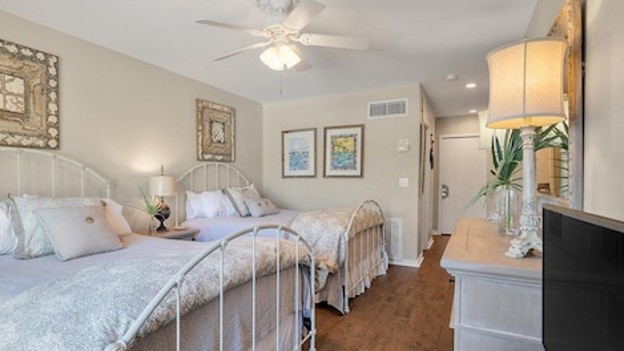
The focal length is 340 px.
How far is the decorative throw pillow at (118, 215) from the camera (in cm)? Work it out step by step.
Edge pixels: (108, 198), (124, 237)
Physical span ≈ 33.8 cm
Span in pixels = √((124 − 108)² + (237 − 198)²) = 42 px
Depth = focal length × physical span / span in pixels = 340 × 33.8 / 42 = 273.6 cm
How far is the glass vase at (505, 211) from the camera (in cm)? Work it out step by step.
Edge pixels: (505, 185), (505, 235)
Physical span ≈ 28.2 cm
Span in pixels = 235 − 185 = 50 px
Depth = focal length × physical span / span in pixels = 340 × 28.2 / 50 = 191.8 cm
